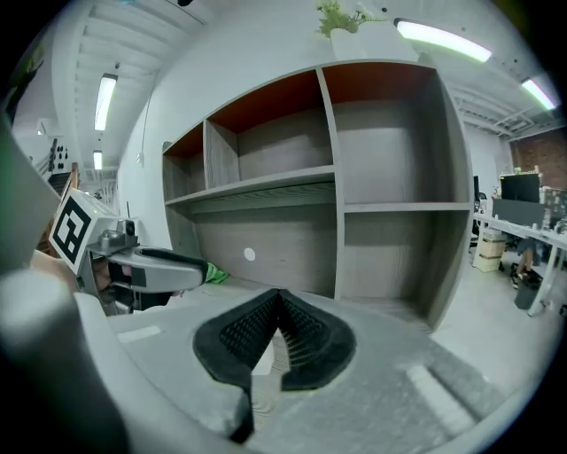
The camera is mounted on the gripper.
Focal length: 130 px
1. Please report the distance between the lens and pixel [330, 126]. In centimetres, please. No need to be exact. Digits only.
18
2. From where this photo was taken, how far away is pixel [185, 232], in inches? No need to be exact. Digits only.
20
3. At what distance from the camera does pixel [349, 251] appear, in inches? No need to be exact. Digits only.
13
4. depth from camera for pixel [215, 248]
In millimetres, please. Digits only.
538
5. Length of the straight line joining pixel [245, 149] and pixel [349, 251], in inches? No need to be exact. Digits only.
17
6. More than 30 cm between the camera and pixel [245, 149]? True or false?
True.
